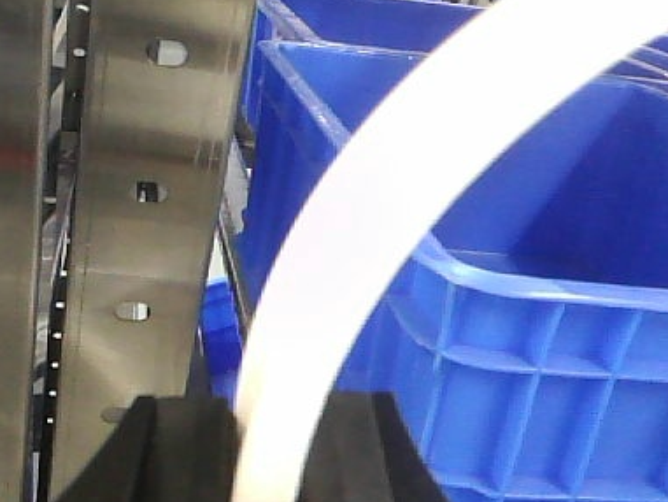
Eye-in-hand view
- Find the real distance, not the image one, between the surface at (204, 162) and the surface at (305, 501).
- 7.7 inches.
- Next, the distance between the surface at (83, 274) and the surface at (30, 308).
- 0.8 inches.
- Report the depth value at the surface at (30, 308).
- 11.1 inches.
- what depth is the surface at (127, 276) at
- 11.3 inches.
- depth from camera for the surface at (432, 127)
- 3.8 inches.
- how far apart the surface at (432, 127) and the surface at (127, 276)
- 8.2 inches.
